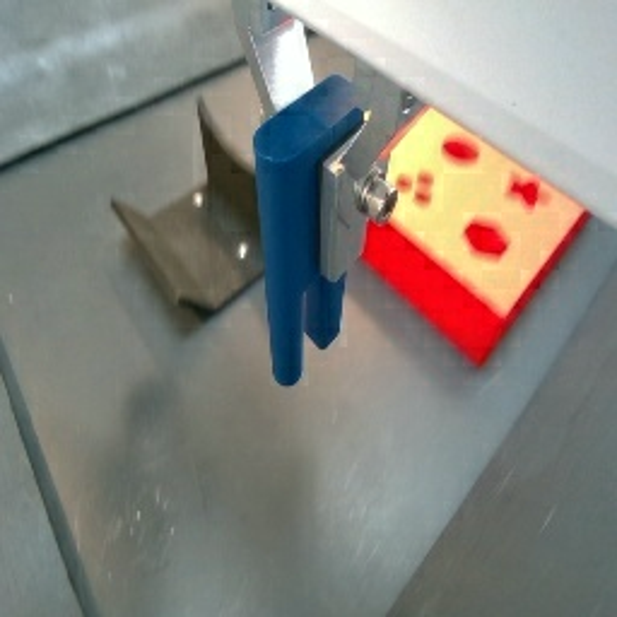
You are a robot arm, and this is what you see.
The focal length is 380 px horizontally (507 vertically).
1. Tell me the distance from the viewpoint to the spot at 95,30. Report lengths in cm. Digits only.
46.4
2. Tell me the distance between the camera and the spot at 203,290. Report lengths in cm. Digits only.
32.3
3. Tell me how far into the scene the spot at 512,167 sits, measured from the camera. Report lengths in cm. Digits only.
34.3
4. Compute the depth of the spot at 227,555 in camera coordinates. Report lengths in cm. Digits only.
22.7
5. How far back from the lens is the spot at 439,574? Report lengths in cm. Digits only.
20.4
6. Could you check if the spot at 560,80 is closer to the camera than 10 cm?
Yes.
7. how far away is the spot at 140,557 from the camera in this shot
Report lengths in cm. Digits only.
22.5
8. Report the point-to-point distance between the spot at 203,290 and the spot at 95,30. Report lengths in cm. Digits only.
33.5
